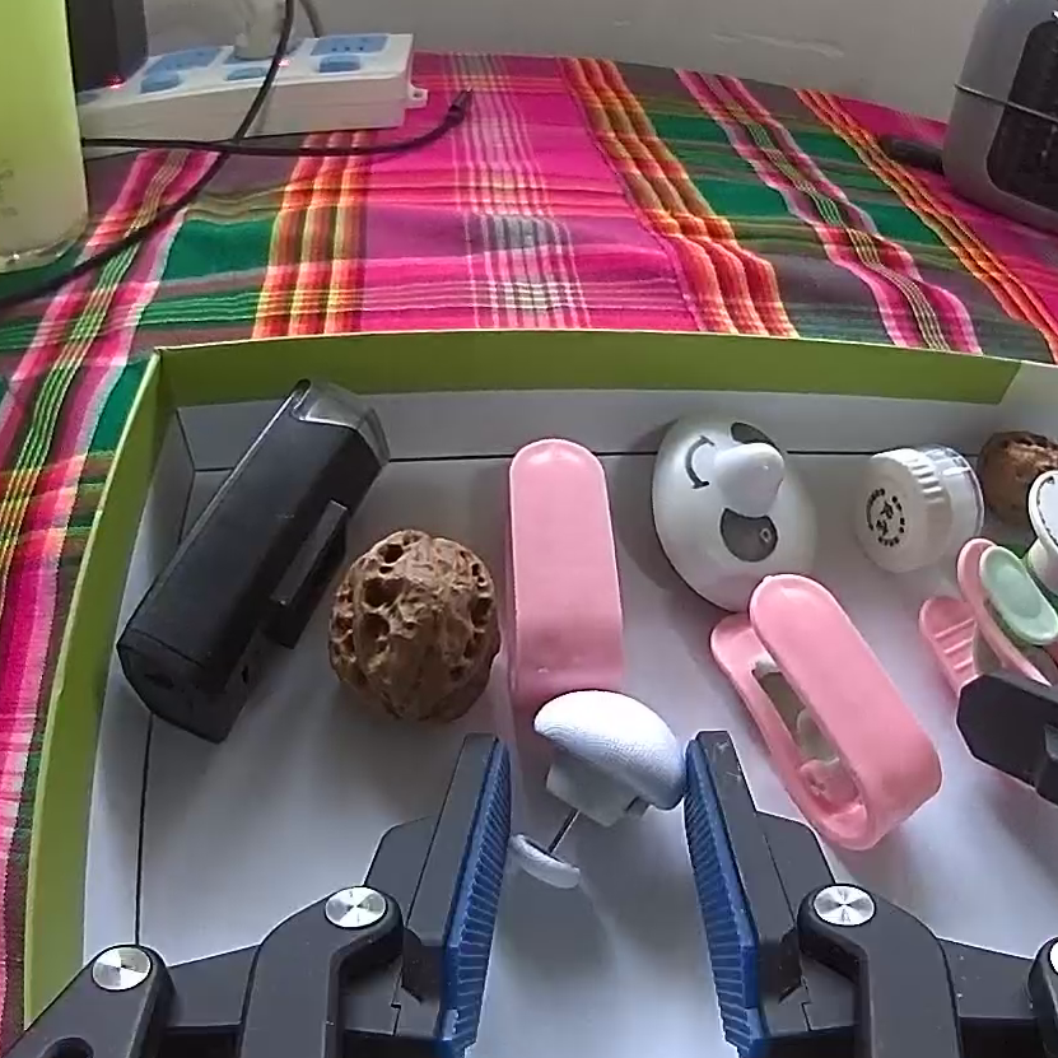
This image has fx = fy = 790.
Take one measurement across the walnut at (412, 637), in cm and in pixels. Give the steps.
Real size ≈ 3.0 cm
Edges: (390, 715), (442, 537)
Size in the image = sqrt((442 - 390)^2 + (715 - 537)^2) = 185 px
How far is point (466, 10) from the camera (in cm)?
41.2
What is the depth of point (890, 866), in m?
0.128
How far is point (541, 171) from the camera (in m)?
0.274
